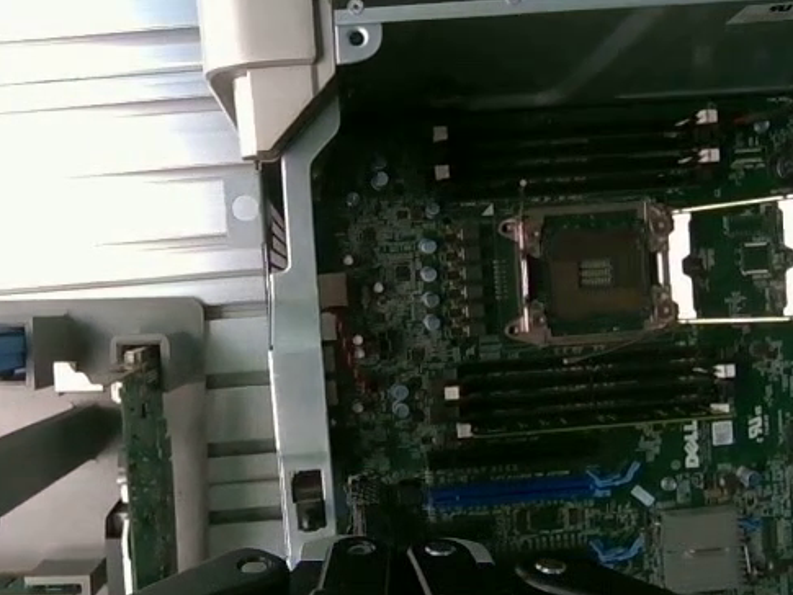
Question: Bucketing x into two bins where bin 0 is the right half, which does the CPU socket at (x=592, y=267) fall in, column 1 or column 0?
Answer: column 0

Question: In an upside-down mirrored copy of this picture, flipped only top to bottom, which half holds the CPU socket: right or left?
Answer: right

